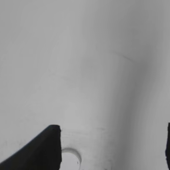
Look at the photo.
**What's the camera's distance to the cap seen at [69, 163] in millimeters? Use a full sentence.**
From where the picture was taken, the cap seen at [69, 163] is about 316 millimeters away.

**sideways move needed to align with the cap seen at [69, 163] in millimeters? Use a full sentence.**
The horizontal offset in the image from the tool tip to the cap seen at [69, 163] is 64 millimeters left.

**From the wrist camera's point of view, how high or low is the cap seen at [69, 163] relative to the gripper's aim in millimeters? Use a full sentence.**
To line the gripper up with the cap seen at [69, 163] in its own frame, it must move 149 millimeters down.

